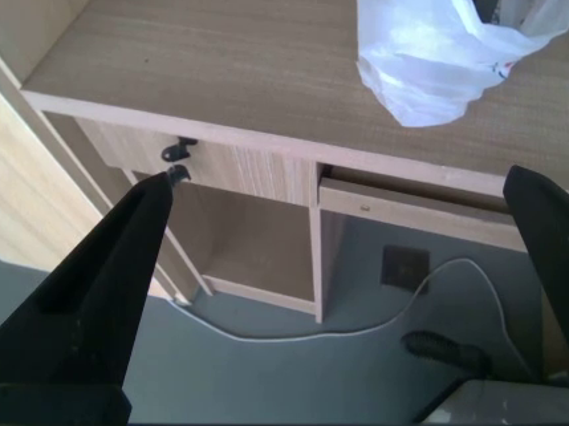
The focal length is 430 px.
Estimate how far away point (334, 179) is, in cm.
49.2
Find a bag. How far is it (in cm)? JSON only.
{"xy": [435, 56], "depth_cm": 33.1}
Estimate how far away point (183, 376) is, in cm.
97.5
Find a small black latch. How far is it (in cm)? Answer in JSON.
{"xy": [177, 153], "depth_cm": 45.9}
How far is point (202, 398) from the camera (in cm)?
94.9
